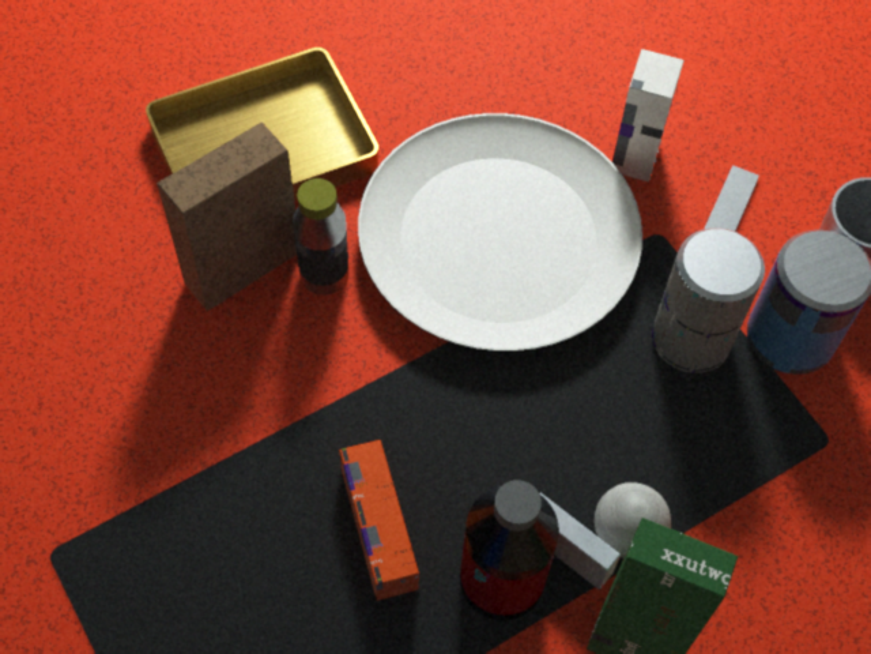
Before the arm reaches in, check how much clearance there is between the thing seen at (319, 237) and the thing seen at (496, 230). 0.01 meters
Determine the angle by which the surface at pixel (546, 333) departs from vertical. 62 degrees
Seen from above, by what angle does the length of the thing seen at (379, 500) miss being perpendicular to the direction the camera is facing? 74 degrees
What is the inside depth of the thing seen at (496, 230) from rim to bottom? 0.02 meters
